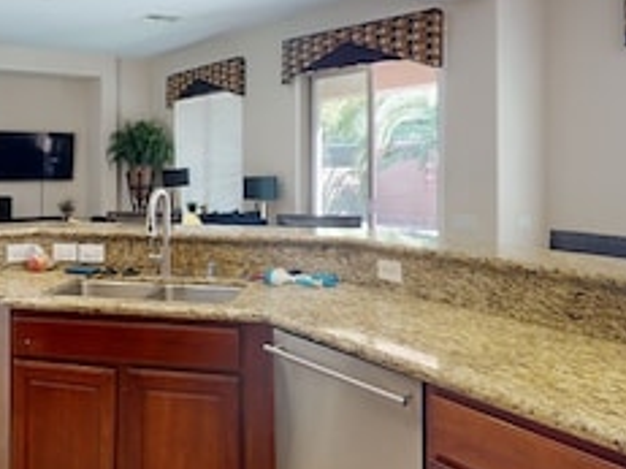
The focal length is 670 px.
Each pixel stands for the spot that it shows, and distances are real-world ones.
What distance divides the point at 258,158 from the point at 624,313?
571 centimetres

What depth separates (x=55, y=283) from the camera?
2648mm

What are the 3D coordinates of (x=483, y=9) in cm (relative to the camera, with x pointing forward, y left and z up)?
(495, -119, 164)

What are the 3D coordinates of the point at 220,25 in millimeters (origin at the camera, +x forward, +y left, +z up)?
(7263, 1062, 2355)

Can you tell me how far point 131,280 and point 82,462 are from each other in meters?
0.74

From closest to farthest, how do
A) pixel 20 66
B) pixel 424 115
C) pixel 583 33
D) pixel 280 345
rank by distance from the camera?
pixel 280 345
pixel 583 33
pixel 424 115
pixel 20 66

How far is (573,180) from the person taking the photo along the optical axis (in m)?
5.12

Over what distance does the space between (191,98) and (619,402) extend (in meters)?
7.91

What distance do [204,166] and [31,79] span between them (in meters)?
2.88

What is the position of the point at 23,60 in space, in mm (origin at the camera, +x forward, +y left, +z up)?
(8349, 3914, 2331)

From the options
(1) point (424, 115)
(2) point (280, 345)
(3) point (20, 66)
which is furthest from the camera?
(3) point (20, 66)

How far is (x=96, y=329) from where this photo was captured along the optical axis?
230 centimetres

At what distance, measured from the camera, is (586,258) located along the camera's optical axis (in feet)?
7.45

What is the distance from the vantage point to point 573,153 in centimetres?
511

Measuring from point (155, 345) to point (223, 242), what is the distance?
741 millimetres

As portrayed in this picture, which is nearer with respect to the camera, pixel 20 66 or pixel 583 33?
pixel 583 33

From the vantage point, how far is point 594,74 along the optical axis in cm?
494

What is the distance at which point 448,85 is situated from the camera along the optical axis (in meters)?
5.26

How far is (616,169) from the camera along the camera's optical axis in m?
4.91

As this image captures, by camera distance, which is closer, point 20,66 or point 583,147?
point 583,147

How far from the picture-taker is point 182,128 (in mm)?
9086

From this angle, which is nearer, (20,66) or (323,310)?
(323,310)

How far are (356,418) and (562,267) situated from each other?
734 millimetres
